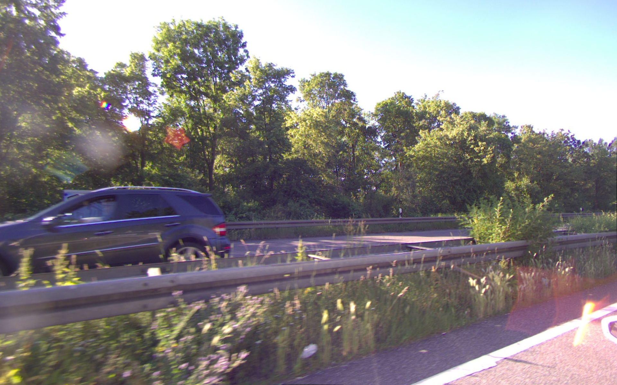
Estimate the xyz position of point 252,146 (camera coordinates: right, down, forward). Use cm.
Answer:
(-380, -302, 2047)

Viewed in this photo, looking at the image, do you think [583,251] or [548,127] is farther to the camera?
[548,127]

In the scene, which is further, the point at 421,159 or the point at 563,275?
the point at 421,159

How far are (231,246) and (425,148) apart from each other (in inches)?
1035

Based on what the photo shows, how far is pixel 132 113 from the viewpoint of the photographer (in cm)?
2362

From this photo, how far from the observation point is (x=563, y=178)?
36521mm

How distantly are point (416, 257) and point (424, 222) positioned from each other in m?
15.7

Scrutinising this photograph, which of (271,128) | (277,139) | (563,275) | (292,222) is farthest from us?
(277,139)

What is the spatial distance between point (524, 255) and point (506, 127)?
60.8 m

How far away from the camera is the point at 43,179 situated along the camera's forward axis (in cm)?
1339

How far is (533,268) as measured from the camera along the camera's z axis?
222 inches

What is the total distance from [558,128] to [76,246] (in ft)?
172

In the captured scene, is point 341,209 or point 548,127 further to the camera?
point 548,127

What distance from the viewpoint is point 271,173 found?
67.4ft

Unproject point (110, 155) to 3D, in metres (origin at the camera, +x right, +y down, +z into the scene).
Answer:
(-15.70, -3.00, 24.83)

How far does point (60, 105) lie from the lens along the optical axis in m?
14.6

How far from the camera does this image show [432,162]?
27.9m

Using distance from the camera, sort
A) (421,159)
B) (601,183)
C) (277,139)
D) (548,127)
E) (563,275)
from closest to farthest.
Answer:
1. (563,275)
2. (277,139)
3. (421,159)
4. (601,183)
5. (548,127)

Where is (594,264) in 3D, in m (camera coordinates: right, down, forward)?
(5.52, 1.31, 6.17)

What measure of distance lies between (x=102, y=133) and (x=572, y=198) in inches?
1881

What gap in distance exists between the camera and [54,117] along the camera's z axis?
1316cm

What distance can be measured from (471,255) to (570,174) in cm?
4258

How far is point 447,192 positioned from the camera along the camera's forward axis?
2732cm
